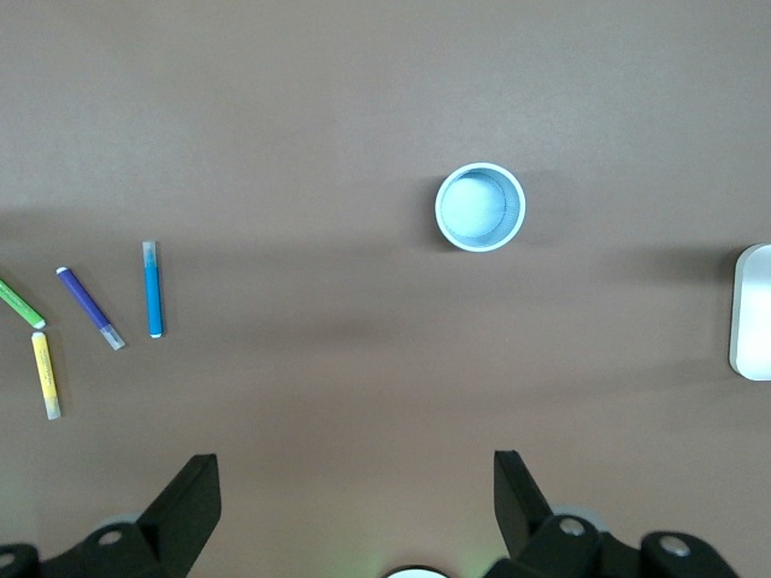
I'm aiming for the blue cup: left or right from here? right
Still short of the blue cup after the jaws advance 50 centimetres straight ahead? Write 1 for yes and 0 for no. 0
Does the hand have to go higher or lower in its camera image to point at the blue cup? up
